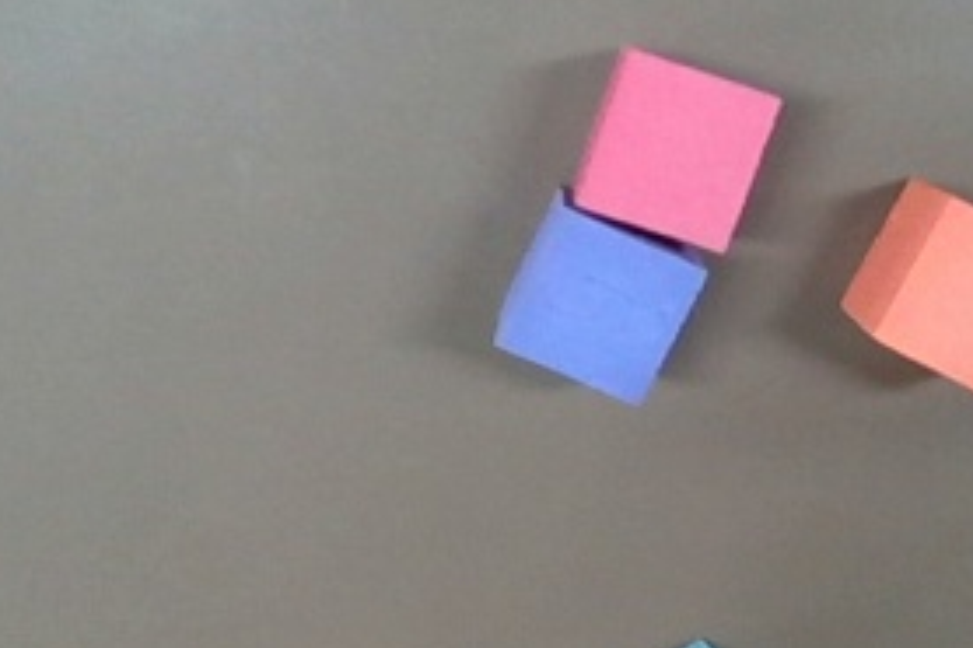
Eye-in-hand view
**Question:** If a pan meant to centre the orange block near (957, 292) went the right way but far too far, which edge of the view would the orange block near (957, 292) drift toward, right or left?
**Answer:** left

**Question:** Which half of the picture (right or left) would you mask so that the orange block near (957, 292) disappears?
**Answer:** right

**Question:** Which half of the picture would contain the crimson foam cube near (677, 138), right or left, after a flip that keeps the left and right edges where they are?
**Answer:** right

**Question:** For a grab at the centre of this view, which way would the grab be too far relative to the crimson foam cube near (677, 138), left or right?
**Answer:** left

